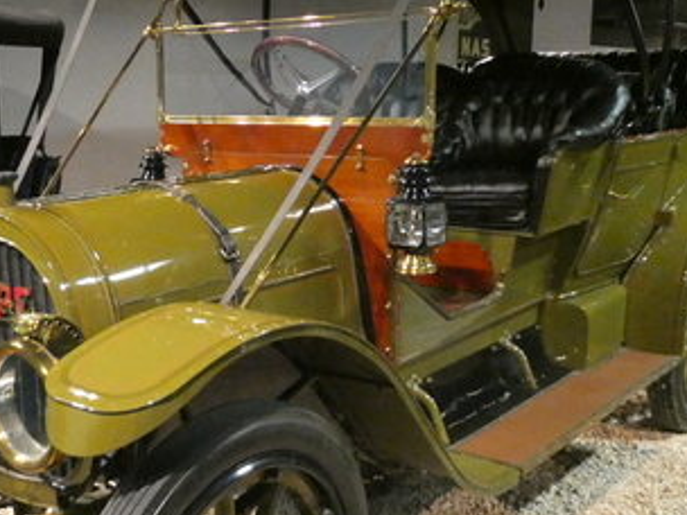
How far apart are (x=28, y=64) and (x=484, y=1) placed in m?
3.48

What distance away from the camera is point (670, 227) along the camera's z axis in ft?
13.1

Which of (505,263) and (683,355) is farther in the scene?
(683,355)

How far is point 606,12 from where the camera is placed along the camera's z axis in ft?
54.1

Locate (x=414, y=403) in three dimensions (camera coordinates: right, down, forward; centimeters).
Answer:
(17, 36, 229)

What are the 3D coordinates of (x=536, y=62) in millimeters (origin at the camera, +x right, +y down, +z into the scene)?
(893, -909, 4468)

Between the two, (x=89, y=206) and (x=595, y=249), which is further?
(x=595, y=249)

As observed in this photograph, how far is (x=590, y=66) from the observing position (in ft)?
14.0

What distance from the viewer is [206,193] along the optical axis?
2498 millimetres

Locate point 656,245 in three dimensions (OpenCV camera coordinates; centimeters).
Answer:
(129, -5, 397)

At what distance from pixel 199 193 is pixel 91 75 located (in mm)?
4839

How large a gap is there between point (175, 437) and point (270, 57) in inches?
66.2

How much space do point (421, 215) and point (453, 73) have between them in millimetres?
2359

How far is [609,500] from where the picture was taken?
3.41 m

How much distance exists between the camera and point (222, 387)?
2.34 m

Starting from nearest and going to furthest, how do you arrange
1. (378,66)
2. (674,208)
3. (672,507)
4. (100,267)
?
(100,267) → (378,66) → (672,507) → (674,208)

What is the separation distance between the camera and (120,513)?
1.63m

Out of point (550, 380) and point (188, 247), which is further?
point (550, 380)

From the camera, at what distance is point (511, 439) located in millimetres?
2845

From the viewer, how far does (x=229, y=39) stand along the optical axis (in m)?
3.08

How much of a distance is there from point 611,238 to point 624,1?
0.95 metres

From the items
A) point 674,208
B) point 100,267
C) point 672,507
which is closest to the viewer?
point 100,267

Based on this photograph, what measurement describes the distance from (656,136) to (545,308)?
830 mm
